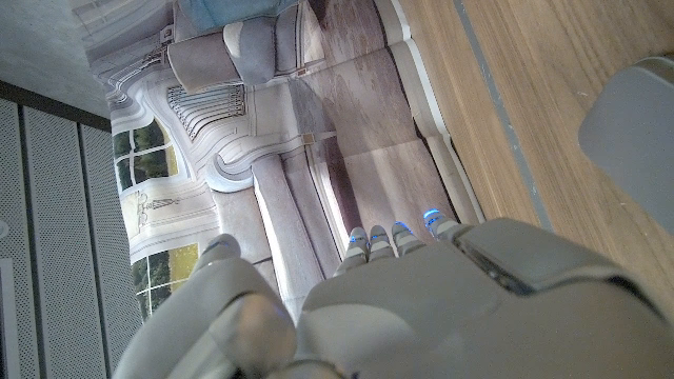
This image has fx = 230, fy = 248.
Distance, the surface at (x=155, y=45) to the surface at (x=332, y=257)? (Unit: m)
0.723 m
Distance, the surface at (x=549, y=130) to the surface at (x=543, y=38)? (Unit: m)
0.073 m
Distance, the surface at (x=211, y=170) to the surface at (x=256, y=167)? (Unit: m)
0.167 m
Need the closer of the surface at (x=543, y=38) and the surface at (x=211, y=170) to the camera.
the surface at (x=543, y=38)
